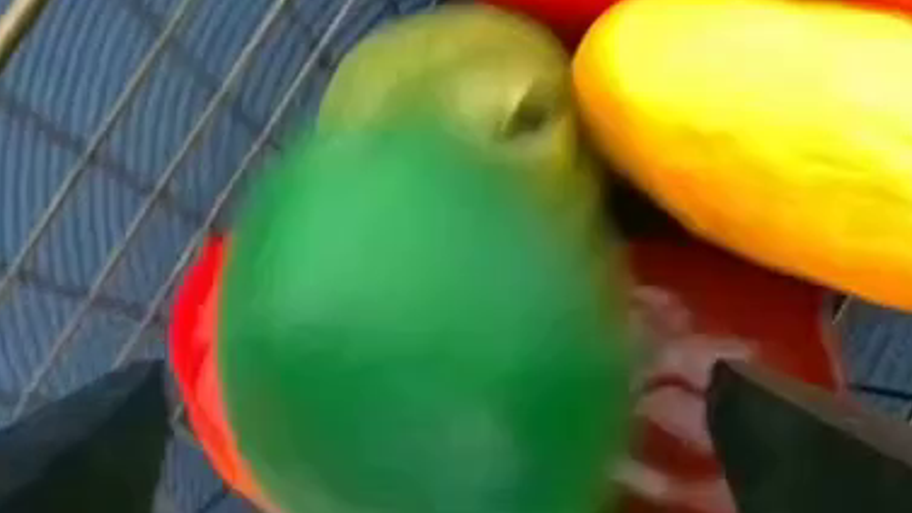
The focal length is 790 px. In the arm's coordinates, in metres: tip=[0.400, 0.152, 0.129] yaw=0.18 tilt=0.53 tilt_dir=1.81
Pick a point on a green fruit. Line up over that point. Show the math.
Green fruit: at (424, 337)
Going straight down, the gripper lands at: (435, 400)
Offset right in the image ≈ -0.002 m
Offset up in the image ≈ 0.008 m
Image right, in the arm's axes = (cos(yaw), sin(yaw)) = (cos(0.18), sin(0.18)) = (0.984, 0.179)
Image up, in the arm's axes = (-sin(yaw), cos(yaw)) = (-0.179, 0.984)
Move = offset right × image right + offset up × image up = -0.002 × (0.984, 0.179) + 0.008 × (-0.179, 0.984) = (-0.003, 0.008) m
New position = tip + move = (0.400, 0.152) + (-0.003, 0.008) = (0.397, 0.160) m
Distance to move = √((-0.003)² + 0.008²) = 0.009 m
Lined up before moving (within 0.02 m)? 0.009 < 0.02, so yes
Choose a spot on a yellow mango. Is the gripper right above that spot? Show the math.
Yellow mango: at (903, 168)
Going straight down, the gripper lands at: (435, 400)
Offset right in the image ≈ 0.081 m
Offset up in the image ≈ 0.039 m
Image right, in the arm's axes = (cos(yaw), sin(yaw)) = (cos(0.18), sin(0.18)) = (0.984, 0.179)
Image up, in the arm's axes = (-sin(yaw), cos(yaw)) = (-0.179, 0.984)
Move = offset right × image right + offset up × image up = 0.081 × (0.984, 0.179) + 0.039 × (-0.179, 0.984) = (0.073, 0.053) m
New position = tip + move = (0.400, 0.152) + (0.073, 0.053) = (0.473, 0.205) m
Distance to move = √(0.073² + 0.053²) = 0.090 m
Lined up (within 0.02 m)? 0.090 ≥ 0.02, so no
